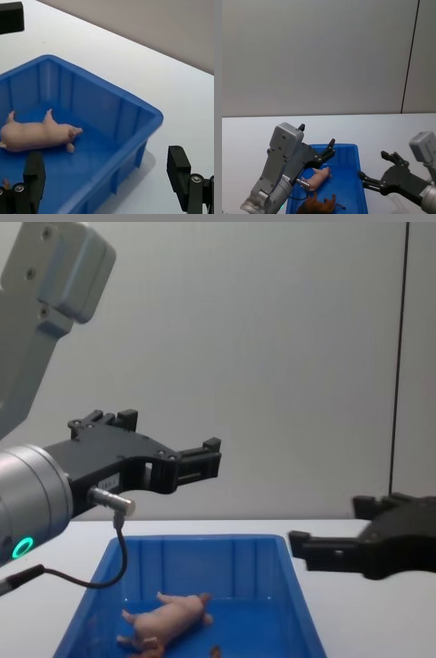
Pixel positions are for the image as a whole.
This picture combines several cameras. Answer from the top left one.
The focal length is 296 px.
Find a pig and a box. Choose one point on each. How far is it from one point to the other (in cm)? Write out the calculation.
Pig: pixel (38, 133), depth ≈ 33.4 cm
Box: pixel (106, 94), depth ≈ 34.8 cm
Gap across the image ≈ 8.9 cm
Depth gap = 34.8 − 33.4 = 1.4 cm
Distance = √(gap across the image² + depth gap²) = √(8.9² + 1.4²) = 9.0 cm
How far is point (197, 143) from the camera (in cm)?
38.7
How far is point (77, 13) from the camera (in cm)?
69.0
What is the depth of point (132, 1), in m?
0.59
